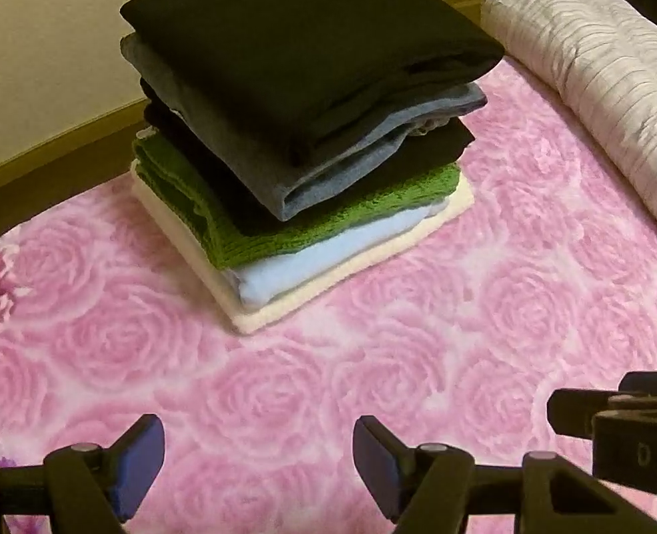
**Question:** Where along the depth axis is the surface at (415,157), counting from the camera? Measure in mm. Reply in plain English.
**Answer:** The surface at (415,157) lies at roughly 455mm from the camera.

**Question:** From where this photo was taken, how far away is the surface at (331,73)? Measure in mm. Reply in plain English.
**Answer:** From where the picture was taken, the surface at (331,73) is about 317mm away.

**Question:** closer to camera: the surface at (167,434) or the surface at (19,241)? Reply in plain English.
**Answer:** Of the surface at (167,434) and the surface at (19,241), the one in front from the camera's view is the surface at (167,434).

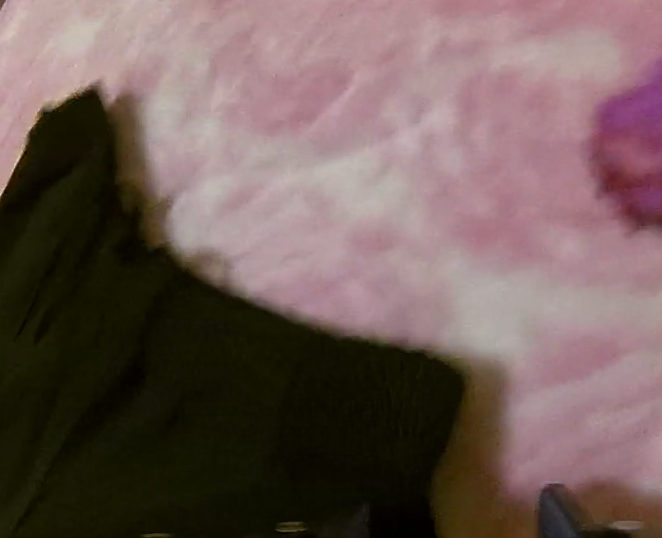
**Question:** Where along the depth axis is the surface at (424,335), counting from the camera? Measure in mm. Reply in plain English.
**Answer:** The surface at (424,335) lies at roughly 201mm from the camera.

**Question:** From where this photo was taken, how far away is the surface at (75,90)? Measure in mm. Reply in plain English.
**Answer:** From where the picture was taken, the surface at (75,90) is about 444mm away.

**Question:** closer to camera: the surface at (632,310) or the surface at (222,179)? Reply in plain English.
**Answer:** Of the surface at (632,310) and the surface at (222,179), the one in front from the camera's view is the surface at (632,310).

